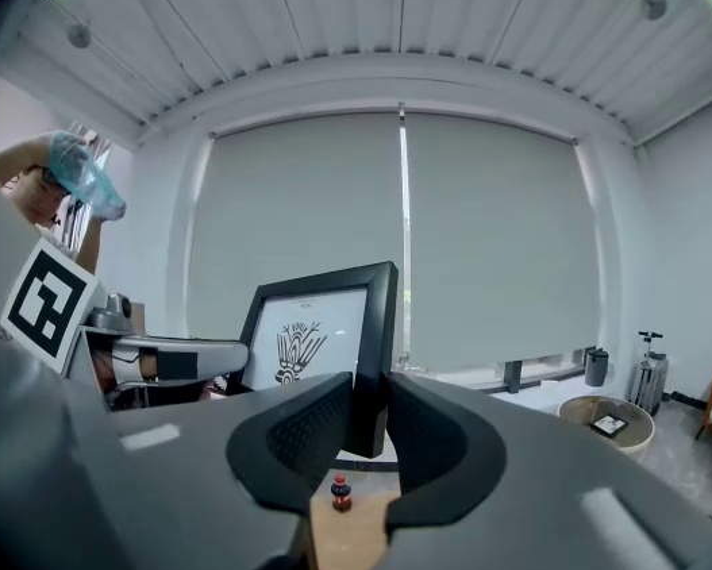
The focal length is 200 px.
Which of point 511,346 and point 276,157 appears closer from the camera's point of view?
point 511,346

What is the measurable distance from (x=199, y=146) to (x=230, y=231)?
3.153 feet

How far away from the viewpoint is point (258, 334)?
167 millimetres

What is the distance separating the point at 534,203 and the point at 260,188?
2085 mm

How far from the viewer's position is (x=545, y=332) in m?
1.117

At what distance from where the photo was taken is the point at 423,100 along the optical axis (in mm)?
1176

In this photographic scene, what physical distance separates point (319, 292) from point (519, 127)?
2.174m

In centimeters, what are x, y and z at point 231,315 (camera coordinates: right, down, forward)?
(-93.0, 23.0, 141.7)

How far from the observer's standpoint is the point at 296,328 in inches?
5.57

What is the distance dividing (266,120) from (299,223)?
1.066m

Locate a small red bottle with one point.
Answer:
(341,495)

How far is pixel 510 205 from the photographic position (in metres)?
1.166

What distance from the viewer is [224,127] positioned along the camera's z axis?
56.75 inches

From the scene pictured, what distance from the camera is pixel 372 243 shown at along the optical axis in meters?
1.289

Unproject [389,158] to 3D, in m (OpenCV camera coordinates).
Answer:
(0.227, -0.891, 1.283)

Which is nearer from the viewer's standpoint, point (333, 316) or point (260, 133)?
point (333, 316)

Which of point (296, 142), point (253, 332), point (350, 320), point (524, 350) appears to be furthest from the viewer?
point (296, 142)

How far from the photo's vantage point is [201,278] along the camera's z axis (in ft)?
4.809
